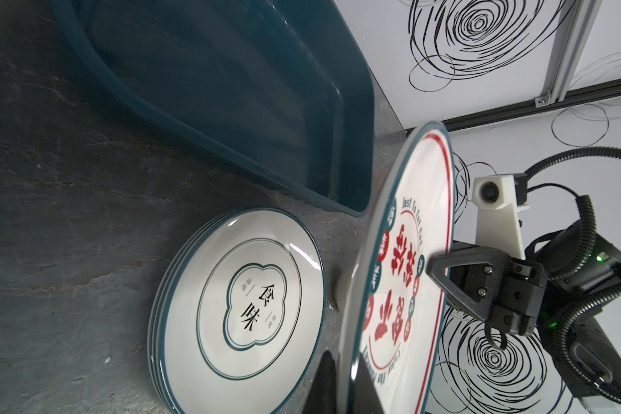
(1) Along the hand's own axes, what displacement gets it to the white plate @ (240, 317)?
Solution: left: 102 mm, then down: 104 mm, then forward: 121 mm
